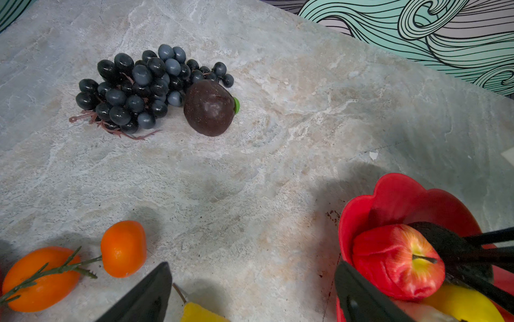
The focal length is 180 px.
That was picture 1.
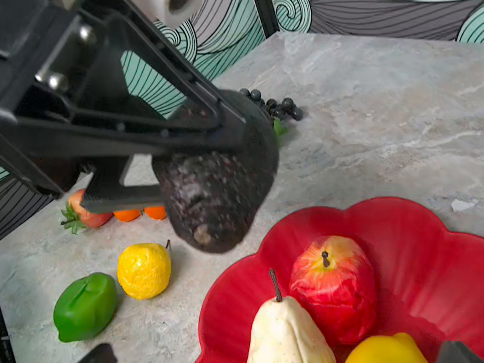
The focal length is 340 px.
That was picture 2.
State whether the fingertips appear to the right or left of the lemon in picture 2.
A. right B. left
A.

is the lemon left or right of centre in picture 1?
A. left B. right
B.

